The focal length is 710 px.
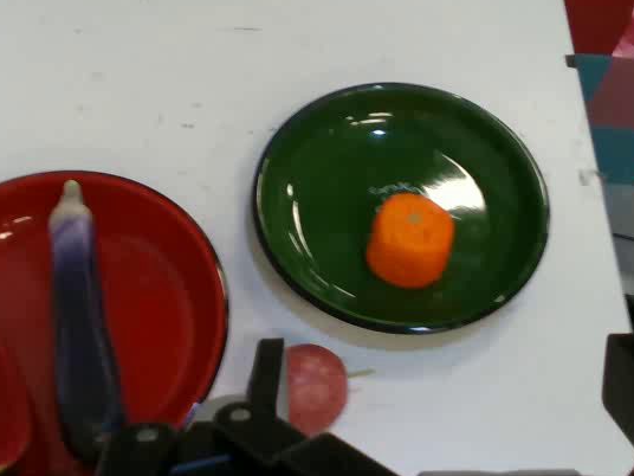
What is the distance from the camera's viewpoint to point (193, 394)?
1.513 ft

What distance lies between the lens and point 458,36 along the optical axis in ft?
2.138

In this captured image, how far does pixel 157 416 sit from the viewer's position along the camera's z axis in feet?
1.558

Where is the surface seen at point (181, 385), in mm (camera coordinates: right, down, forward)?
(-91, 100, 485)

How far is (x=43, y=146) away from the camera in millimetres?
583

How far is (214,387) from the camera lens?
1.607ft

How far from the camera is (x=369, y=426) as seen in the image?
47.9 cm

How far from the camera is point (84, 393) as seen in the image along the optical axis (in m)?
0.453

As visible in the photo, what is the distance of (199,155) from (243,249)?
0.311 ft

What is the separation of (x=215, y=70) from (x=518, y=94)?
26.3 centimetres

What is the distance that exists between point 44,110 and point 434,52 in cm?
34.1

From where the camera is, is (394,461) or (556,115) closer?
(394,461)

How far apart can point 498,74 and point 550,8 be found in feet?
0.327

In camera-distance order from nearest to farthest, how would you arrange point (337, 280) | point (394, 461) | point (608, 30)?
1. point (394, 461)
2. point (337, 280)
3. point (608, 30)

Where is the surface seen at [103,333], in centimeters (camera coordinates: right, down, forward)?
(-14.4, 6.5, 48.6)

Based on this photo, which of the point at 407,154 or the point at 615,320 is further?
the point at 407,154

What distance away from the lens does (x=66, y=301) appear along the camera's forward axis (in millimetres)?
481

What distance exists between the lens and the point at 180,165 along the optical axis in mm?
577

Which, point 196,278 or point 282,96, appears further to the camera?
point 282,96

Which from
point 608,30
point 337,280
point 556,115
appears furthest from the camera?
point 608,30

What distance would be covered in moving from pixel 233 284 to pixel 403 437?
0.531 feet

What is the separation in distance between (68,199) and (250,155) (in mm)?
147

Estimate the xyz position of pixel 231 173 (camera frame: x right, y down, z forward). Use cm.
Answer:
(-6.9, -5.2, 57.4)
